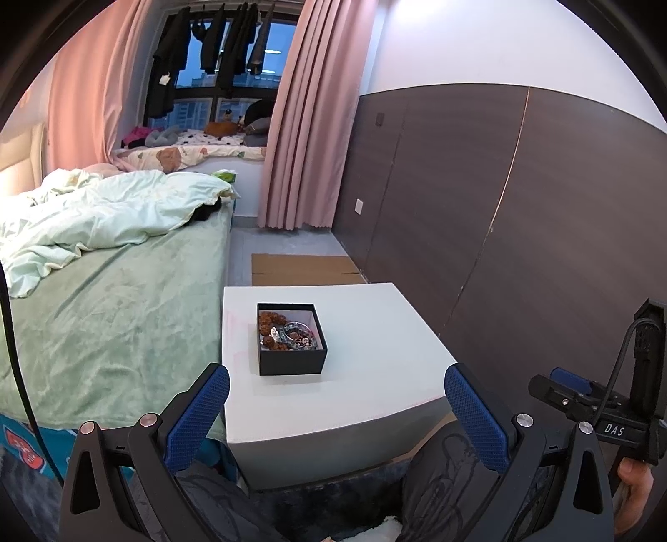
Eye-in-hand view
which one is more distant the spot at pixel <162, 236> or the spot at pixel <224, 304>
the spot at pixel <162, 236>
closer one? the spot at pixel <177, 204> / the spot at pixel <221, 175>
the spot at pixel <177, 204>
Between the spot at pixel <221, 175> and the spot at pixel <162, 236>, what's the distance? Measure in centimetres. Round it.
78 centimetres
